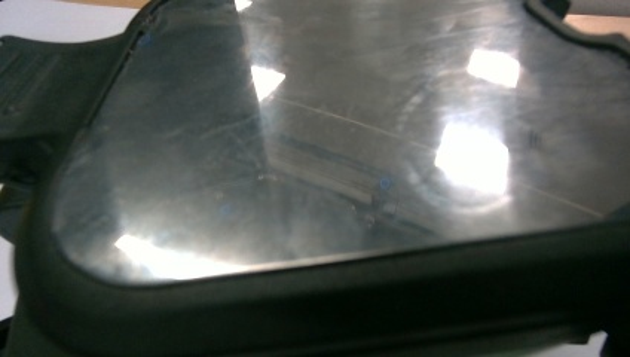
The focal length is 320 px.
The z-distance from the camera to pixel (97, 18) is 12.3 in.
